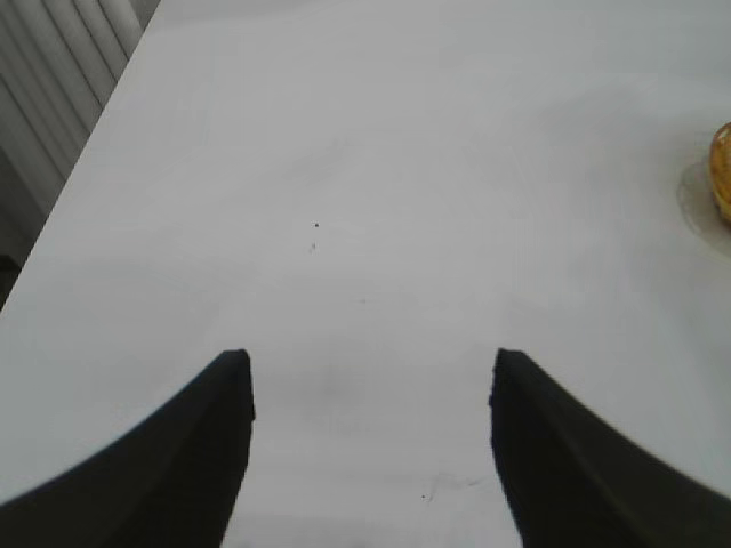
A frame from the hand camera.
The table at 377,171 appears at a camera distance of 19.3 in.
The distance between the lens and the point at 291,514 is 13.4 in.
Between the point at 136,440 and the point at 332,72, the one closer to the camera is the point at 136,440.
